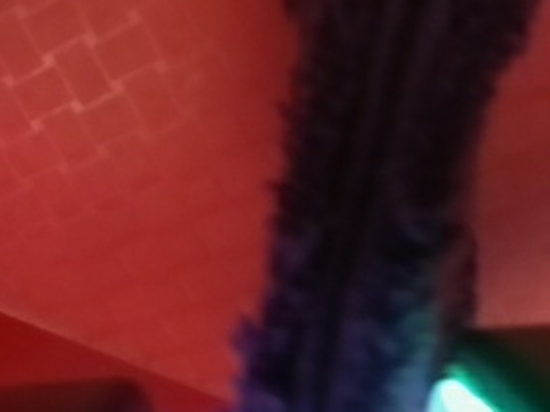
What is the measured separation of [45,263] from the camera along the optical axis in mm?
107

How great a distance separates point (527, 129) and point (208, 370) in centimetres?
6.5

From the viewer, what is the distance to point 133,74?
9.2 centimetres

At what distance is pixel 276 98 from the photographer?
0.089 m

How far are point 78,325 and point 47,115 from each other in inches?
1.46

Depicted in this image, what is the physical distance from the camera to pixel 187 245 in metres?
0.101

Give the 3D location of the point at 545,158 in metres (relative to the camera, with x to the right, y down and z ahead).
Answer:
(0.037, -0.007, 0.087)

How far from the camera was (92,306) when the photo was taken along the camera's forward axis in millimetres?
109

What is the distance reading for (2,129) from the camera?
9.8cm

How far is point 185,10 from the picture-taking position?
3.41 inches

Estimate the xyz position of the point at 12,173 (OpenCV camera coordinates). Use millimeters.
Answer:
(-41, -5, 101)

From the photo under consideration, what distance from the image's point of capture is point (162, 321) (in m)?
0.108

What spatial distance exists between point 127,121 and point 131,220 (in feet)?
0.053

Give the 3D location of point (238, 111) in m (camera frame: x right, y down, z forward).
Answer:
(-0.005, -0.013, 0.091)

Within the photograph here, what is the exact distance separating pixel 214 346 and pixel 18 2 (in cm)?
6.1

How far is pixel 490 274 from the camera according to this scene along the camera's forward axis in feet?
0.311
